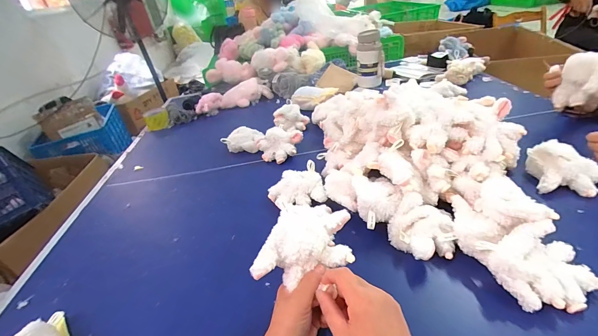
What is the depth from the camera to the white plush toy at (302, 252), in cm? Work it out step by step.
Edges: (254, 259), (355, 259)
Actual size across the line of sight ~ 13.8 cm
Size in the image = 355 - 254 = 101 px
Focal length ~ 290 px
Distance = focal length * actual size / size in the image = 290 * 13.8 / 101 = 39.6 cm
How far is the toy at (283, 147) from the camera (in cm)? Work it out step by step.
Edges: (257, 143), (299, 142)
Actual size across the line of sight ~ 11.7 cm
Size in the image = sqrt((299 - 257)**2 + (143 - 142)**2) = 42 px
Distance = focal length * actual size / size in the image = 290 * 11.7 / 42 = 80.8 cm
